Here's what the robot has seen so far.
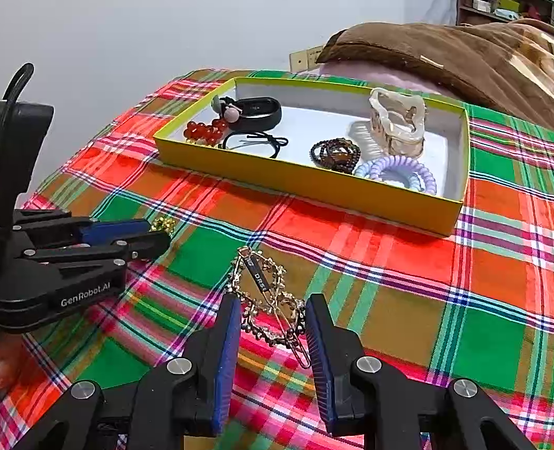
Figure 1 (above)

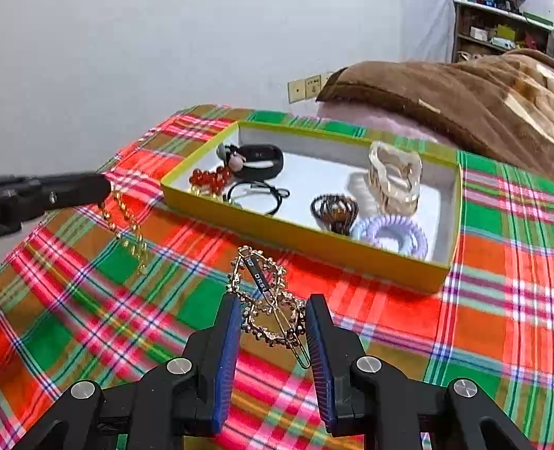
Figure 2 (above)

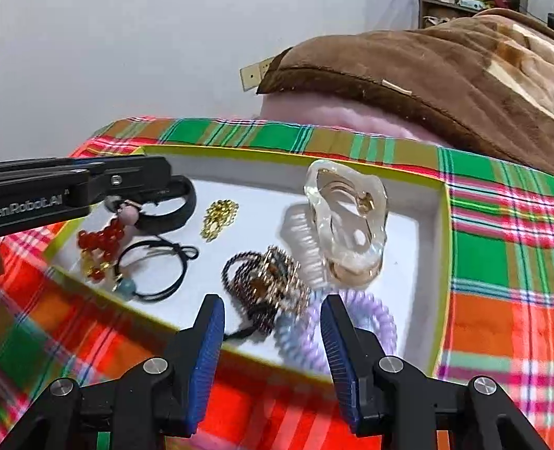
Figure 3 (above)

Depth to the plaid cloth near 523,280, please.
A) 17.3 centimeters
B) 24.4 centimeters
A
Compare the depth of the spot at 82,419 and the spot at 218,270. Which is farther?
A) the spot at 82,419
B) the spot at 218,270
B
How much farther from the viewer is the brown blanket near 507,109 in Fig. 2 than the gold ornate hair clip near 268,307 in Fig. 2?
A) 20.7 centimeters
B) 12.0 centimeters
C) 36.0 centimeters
C
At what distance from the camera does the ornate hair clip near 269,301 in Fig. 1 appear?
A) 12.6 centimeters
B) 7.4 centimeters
A
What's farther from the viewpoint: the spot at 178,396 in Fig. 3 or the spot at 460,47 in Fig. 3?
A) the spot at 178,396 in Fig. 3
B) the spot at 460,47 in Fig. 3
B
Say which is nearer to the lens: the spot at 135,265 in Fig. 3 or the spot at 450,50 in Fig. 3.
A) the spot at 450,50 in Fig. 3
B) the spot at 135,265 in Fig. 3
B
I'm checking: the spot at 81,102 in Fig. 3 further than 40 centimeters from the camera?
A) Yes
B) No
A
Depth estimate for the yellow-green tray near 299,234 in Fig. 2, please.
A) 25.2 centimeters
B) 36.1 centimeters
A
